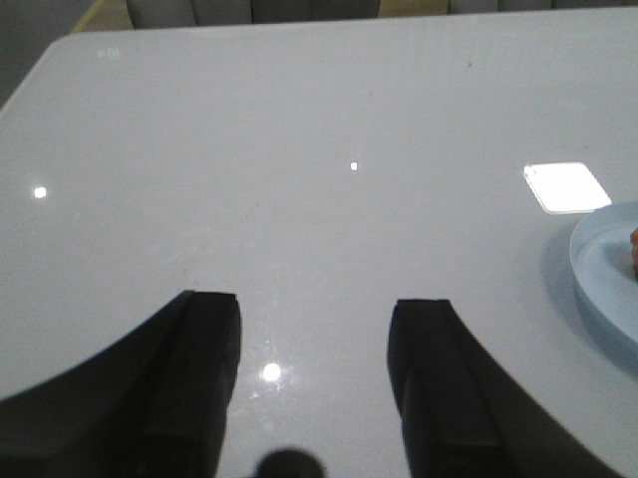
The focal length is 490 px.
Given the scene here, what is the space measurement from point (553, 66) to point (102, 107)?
624 mm

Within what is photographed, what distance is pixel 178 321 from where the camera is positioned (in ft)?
0.332

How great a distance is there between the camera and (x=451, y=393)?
8.3 cm

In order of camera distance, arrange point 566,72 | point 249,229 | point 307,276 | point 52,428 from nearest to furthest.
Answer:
point 52,428, point 307,276, point 249,229, point 566,72

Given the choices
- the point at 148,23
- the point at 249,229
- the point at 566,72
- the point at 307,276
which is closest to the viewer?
the point at 307,276

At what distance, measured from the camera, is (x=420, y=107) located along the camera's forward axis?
62.4cm

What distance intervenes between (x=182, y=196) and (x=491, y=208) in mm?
306

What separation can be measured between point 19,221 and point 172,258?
166 millimetres

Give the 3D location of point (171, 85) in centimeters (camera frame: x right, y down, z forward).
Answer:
(-20.6, -18.4, 68.5)

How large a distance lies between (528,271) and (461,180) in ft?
0.424

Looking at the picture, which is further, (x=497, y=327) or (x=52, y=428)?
(x=497, y=327)

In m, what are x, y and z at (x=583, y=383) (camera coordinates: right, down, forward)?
(0.179, 0.114, 0.335)

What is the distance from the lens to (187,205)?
0.485m

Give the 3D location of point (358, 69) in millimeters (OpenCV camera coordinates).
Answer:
(56, -214, 711)

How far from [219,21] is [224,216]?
75.5 cm

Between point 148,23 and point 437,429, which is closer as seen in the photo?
point 437,429

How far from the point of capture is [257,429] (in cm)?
31.5

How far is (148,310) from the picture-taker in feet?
1.275

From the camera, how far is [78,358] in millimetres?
357

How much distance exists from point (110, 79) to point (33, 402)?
0.715m

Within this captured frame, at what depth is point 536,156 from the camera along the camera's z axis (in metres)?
0.536

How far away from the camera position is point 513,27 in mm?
809

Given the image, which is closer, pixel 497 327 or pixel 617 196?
pixel 497 327
